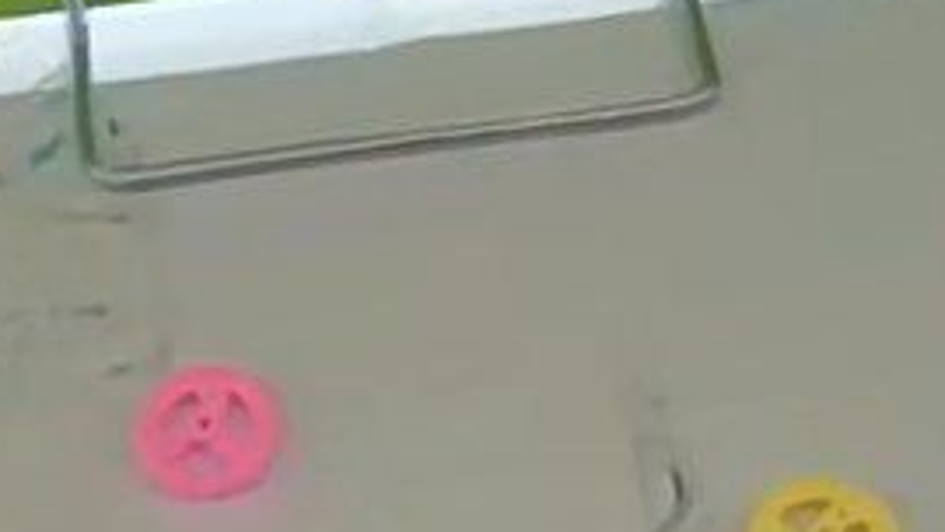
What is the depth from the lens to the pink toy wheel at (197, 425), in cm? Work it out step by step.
Edges: (130, 435), (282, 434)
Real size across the view ≈ 3.2 cm
Size in the image = sqrt((282 - 130)^2 + (435 - 434)^2) = 152 px
Focal length ≈ 2080 px
Depth = focal length * real size / size in the image = 2080 * 3.2 / 152 = 43.8 cm
